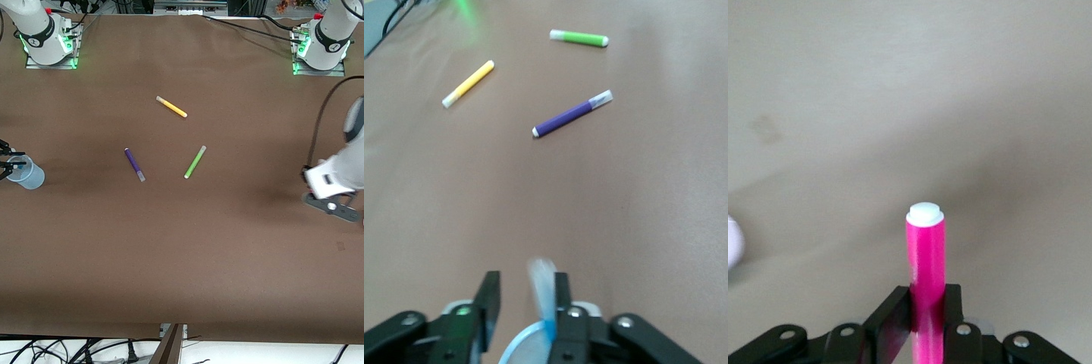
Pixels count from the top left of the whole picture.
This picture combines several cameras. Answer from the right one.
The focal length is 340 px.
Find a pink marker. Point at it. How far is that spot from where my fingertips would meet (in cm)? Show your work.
Where the fingertips would meet: at (923, 304), depth ≈ 16.4 cm
Pink marker: at (925, 287), depth ≈ 13.7 cm
Forward = object depth − fingertip depth = 13.7 − 16.4 = -2.7 cm
Right of the fingertips ≈ 0.2 cm
Down from the fingertips ≈ -1.7 cm
Straight-line distance = √(forward² + right² + down²) = √((-2.7)² + 0.2² + (-1.7)²) = 3.2 cm
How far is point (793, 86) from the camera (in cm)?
33.1
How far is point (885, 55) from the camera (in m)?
0.329
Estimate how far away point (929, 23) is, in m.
0.324
